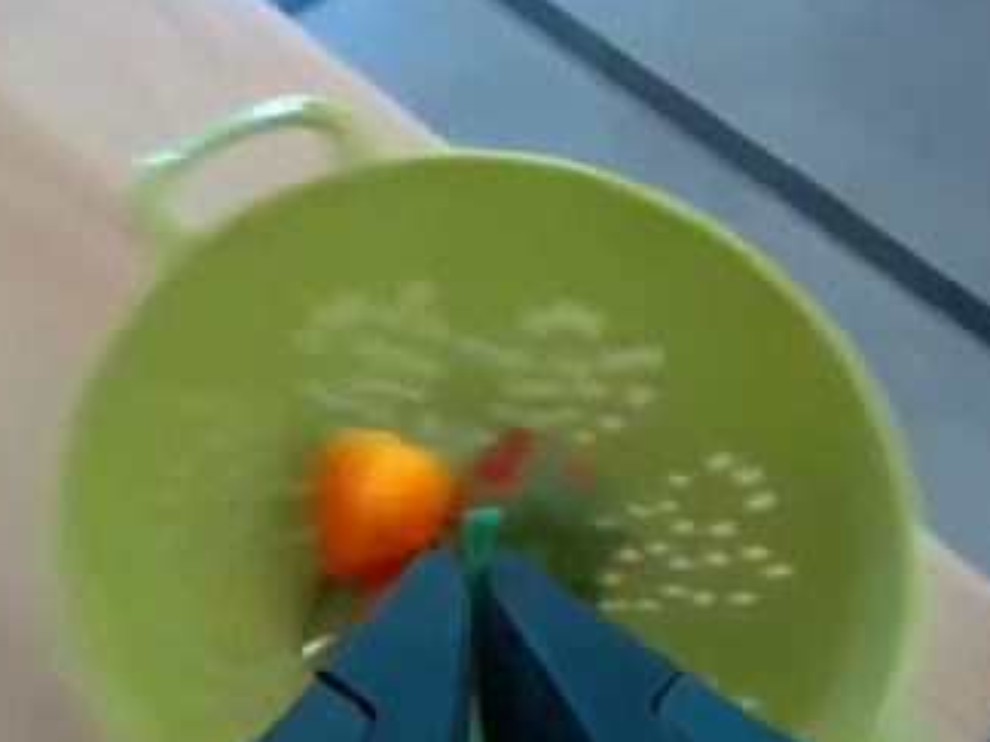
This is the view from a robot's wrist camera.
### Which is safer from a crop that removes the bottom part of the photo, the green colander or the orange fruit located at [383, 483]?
the green colander

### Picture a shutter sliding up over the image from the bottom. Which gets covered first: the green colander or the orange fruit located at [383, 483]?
the orange fruit

